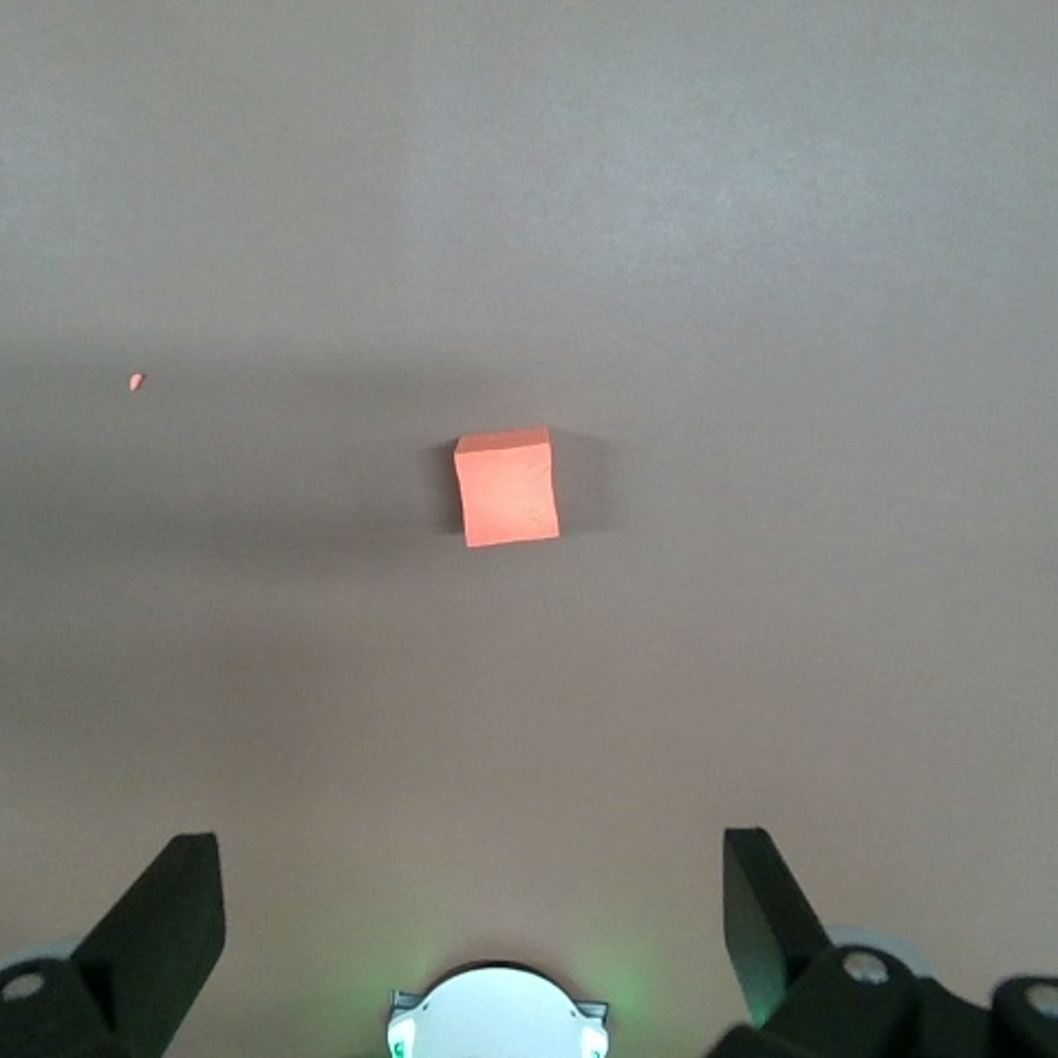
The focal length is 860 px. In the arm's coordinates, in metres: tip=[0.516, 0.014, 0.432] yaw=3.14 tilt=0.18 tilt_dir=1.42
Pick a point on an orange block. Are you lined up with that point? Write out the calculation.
Orange block: at (508, 488)
Spot straight below the gripper: (523, 447)
Gap right in the image ~ -0.010 m
Gap up in the image ~ -0.025 m
Image right, in the arm's axes = (cos(yaw), sin(yaw)) = (cos(3.14), sin(3.14)) = (-1.000, 0.002)
Image up, in the arm's axes = (-sin(yaw), cos(yaw)) = (-0.002, -1.000)
Move = gap right * image right + gap up * image up = -0.010 * (-1.000, 0.002) + (-0.025) * (-0.002, -1.000) = (0.010, 0.025) m
New position = tip + move = (0.516, 0.014) + (0.010, 0.025) = (0.526, 0.039) m
Distance to move = sqrt(0.010**2 + 0.025**2) = 0.027 m
Lined up (within 0.02 m)? 0.027 >= 0.02, so no
